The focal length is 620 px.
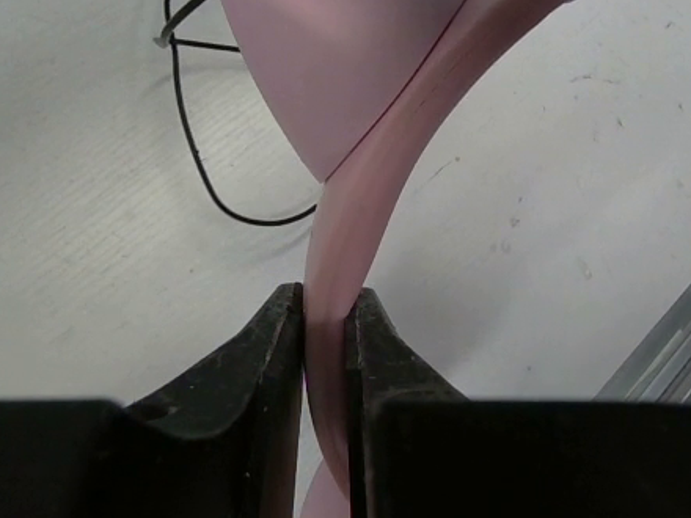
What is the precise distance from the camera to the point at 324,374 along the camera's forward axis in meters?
0.125

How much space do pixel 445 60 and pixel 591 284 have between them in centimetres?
28.5

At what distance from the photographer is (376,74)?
4.18 inches

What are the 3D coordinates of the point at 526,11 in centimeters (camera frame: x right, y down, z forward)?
(3.1, -4.2, 10.3)

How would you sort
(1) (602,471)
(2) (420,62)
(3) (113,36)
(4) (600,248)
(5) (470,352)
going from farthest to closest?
(4) (600,248), (5) (470,352), (3) (113,36), (2) (420,62), (1) (602,471)

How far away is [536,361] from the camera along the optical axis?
340 mm

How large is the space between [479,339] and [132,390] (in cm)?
17.5

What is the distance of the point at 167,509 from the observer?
5.1 centimetres

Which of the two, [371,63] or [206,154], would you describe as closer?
[371,63]

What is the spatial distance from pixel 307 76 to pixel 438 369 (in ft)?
0.768

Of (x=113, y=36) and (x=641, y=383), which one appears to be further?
(x=641, y=383)

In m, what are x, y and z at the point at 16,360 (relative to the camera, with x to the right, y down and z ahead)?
(-0.140, 0.043, 0.264)

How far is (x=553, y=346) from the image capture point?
344 millimetres

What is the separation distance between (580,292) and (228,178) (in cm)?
20.7

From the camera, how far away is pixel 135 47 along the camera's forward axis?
288mm

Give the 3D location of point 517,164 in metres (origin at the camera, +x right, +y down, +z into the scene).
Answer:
(0.098, -0.054, 0.346)

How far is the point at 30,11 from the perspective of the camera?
27.5cm

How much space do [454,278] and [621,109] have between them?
158 millimetres

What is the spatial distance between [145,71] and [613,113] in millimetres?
271

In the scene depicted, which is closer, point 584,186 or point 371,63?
point 371,63

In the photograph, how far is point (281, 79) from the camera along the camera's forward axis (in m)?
0.120

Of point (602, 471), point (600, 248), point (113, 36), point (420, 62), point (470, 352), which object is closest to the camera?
point (602, 471)

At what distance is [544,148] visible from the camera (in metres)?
0.353
